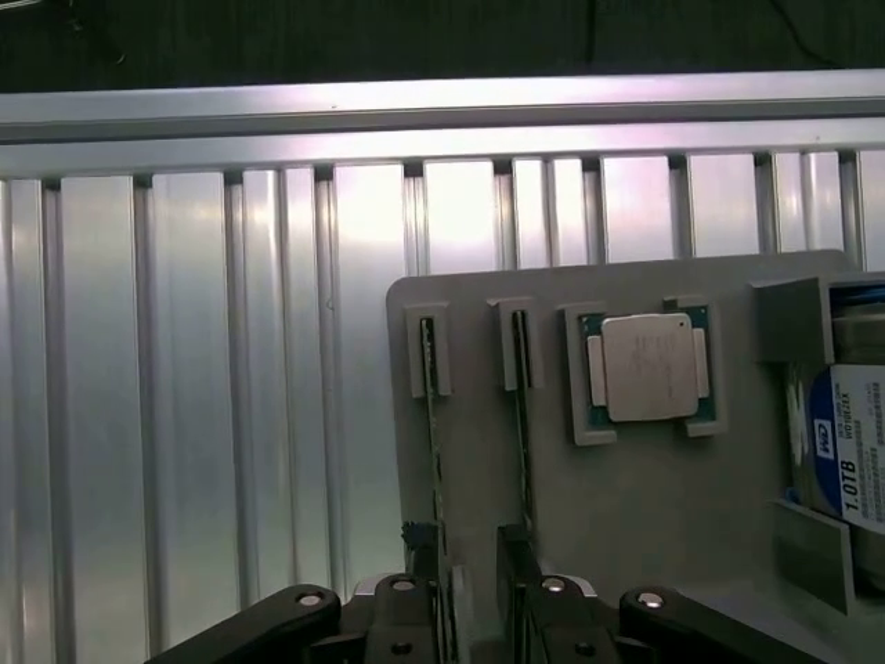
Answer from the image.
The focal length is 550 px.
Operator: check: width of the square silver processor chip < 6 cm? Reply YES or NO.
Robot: YES
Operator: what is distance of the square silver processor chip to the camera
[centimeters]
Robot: 22.1
